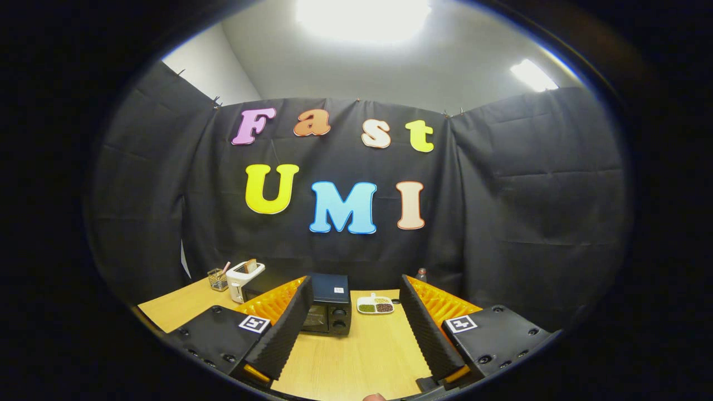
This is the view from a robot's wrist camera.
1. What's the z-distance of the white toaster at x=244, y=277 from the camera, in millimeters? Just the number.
555
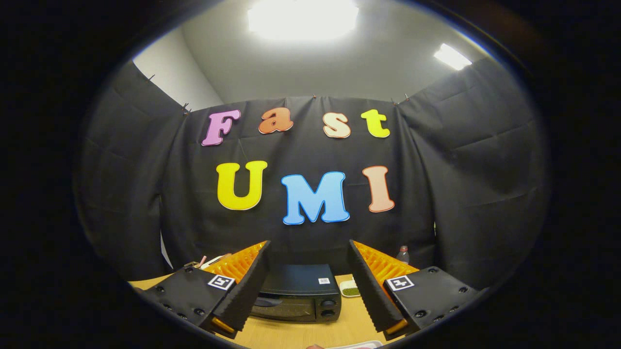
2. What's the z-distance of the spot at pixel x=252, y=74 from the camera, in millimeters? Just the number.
1511
